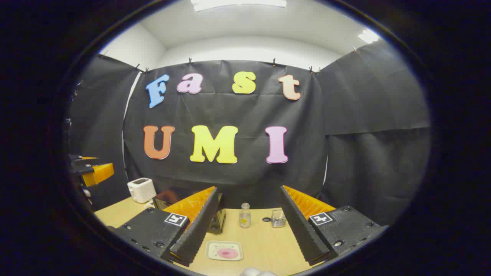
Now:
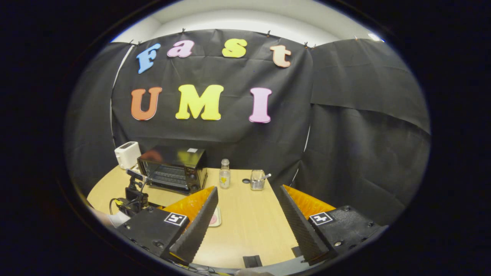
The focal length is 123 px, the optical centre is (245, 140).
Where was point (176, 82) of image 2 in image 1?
[188, 121]
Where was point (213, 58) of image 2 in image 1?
[224, 95]
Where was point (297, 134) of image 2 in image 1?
[315, 169]
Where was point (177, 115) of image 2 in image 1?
[192, 158]
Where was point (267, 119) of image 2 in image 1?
[285, 159]
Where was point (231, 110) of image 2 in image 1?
[247, 152]
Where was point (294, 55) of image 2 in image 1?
[302, 84]
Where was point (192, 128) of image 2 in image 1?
[208, 170]
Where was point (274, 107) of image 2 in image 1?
[290, 146]
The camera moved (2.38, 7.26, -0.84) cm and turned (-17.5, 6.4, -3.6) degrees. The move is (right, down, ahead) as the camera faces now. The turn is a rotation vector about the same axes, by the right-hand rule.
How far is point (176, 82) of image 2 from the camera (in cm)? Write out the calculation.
Match in image 1: (188, 121)
Lens distortion: too large to triangulate
Depth ≈ 74.3 cm
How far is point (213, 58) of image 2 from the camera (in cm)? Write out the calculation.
Match in image 1: (224, 95)
Lens distortion: too large to triangulate
Depth ≈ 77.1 cm
